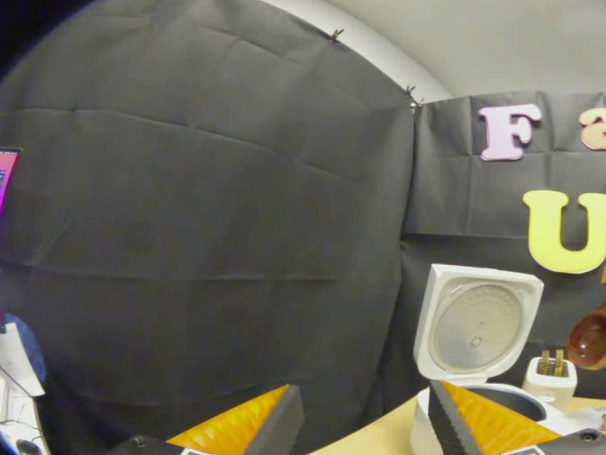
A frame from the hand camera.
Query: distance from camera to the white rice cooker at x=472, y=357?
Result: 0.459 m
Query: distance from camera to the chopstick holder at x=550, y=378?
Result: 0.383 m
Query: distance from camera to the point at x=206, y=180?
Result: 0.730 m
Query: distance from camera to the point at x=319, y=232?
Result: 0.979 m
Query: distance from camera to the point at x=481, y=330?
Result: 0.455 m
Query: distance from camera to the point at x=379, y=56?
Result: 2.319 m
Query: Checking: how far is the point at x=333, y=441 from my camera right now?
Result: 0.911 m
